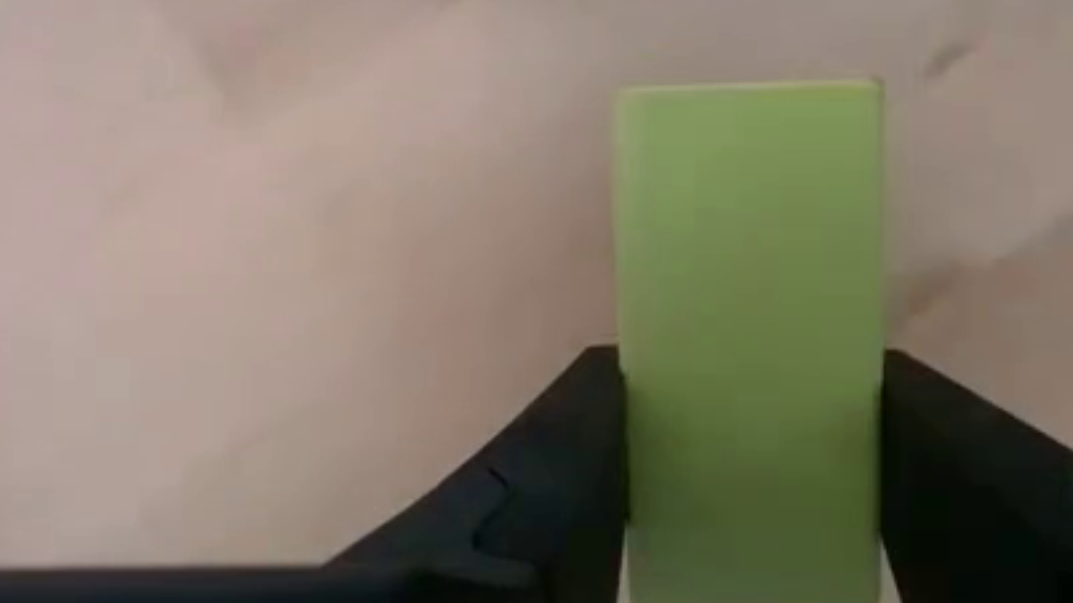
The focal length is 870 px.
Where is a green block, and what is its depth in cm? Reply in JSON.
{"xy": [748, 161], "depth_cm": 9.1}
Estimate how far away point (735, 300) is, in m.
0.093
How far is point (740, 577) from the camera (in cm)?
9.7
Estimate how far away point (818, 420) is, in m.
0.094
